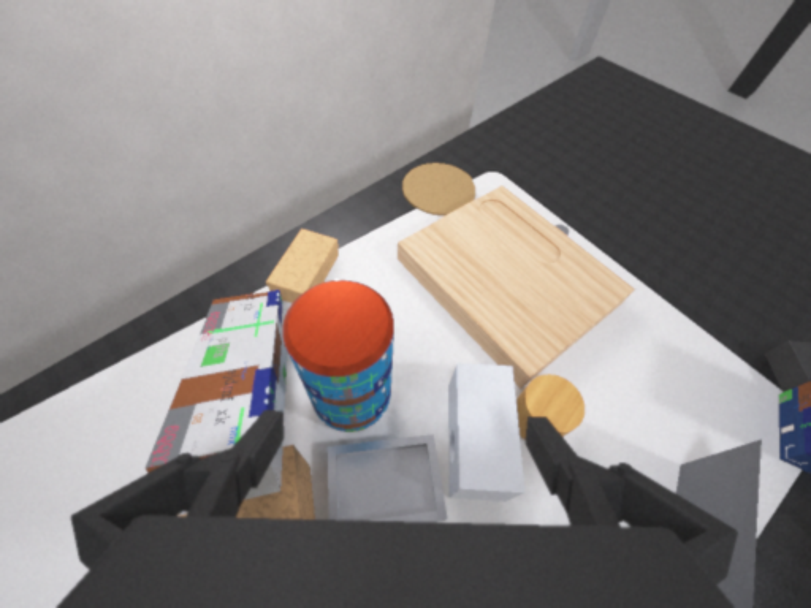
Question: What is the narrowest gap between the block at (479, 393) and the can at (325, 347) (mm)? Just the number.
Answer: 49

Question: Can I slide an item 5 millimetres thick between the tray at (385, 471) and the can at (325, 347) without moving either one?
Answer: yes

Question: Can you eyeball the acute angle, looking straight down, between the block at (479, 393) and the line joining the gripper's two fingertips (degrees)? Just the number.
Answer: 88

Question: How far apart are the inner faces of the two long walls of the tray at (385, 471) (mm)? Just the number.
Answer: 46

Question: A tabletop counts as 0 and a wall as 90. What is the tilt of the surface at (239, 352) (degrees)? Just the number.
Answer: 28

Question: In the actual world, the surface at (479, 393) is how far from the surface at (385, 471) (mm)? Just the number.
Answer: 91

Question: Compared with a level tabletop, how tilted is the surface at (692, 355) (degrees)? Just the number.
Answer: 0

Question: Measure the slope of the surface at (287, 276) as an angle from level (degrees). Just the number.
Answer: 0

